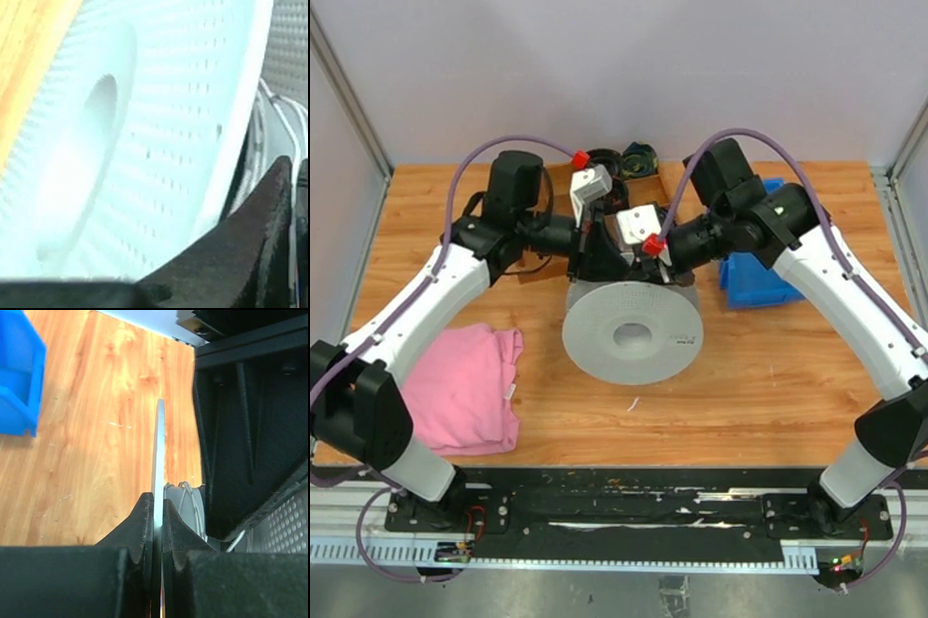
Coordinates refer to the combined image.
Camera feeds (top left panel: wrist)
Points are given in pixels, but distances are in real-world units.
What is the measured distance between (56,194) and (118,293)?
17.6 cm

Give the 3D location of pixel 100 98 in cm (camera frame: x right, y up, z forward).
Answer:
(-1.5, 1.7, 20.3)

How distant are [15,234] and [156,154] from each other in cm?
9.5

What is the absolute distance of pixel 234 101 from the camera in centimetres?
11.2

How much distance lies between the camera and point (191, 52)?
0.456 ft

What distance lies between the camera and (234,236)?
0.099 m

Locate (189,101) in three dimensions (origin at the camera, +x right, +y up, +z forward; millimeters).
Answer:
(7, 10, 131)

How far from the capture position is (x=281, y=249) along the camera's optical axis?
0.326ft

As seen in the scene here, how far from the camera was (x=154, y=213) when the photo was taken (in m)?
0.131

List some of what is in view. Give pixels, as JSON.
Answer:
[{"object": "wound cables", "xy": [272, 138]}]

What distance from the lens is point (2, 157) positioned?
1.440 ft

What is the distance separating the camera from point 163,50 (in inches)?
6.07

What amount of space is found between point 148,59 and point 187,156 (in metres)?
0.045

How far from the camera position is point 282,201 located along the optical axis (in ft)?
0.376
